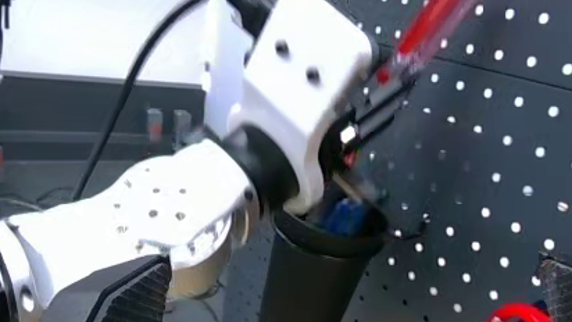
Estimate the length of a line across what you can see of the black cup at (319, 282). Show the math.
True size ~ 5.9 cm
Opposite edges: (268, 275), (356, 288)
Size in pixels = sqrt((356 - 268)**2 + (288 - 275)**2) = 89 px
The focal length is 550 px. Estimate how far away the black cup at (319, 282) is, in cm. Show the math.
Distance from the camera = focal length * true size / size in pixels = 550 * 5.9 / 89 = 36.5 cm
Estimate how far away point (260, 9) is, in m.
0.24
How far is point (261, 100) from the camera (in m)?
0.24
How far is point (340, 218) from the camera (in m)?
0.33
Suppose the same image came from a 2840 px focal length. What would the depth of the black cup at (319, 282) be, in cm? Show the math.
Distance from the camera = focal length * true size / size in pixels = 2840 * 5.9 / 89 = 188.3 cm
